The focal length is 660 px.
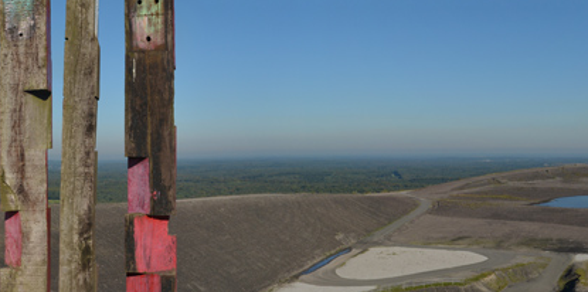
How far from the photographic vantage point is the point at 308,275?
35680mm

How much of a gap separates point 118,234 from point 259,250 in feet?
30.7

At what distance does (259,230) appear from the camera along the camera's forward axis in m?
42.0

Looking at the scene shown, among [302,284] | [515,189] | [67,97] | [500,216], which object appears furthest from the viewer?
[515,189]

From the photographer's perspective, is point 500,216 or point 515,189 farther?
point 515,189

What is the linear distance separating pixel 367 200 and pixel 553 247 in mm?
19405

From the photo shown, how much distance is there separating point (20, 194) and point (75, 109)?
3.49 ft

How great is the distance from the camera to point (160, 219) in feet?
22.0

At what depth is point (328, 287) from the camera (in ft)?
109

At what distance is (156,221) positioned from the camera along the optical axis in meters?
6.71

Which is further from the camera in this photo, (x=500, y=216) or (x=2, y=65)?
(x=500, y=216)

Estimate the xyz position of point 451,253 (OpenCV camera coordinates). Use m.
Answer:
(9.04, 6.35, 41.57)

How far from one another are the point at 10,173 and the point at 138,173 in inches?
51.3

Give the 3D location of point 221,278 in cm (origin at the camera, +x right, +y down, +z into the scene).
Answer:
(-364, 649, 3230)

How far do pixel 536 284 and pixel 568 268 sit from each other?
3.46 metres

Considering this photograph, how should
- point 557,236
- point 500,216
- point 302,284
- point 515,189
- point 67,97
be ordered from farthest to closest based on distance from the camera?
point 515,189 > point 500,216 > point 557,236 > point 302,284 > point 67,97

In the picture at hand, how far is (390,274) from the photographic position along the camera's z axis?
35942 millimetres

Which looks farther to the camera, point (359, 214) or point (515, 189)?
point (515, 189)

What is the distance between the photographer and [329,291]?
32.2m

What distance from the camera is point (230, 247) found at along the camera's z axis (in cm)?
3729

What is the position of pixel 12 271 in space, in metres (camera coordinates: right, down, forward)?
(-2.88, 1.29, 6.38)

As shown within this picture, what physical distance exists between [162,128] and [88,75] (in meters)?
0.92

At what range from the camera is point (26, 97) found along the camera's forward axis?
6390mm
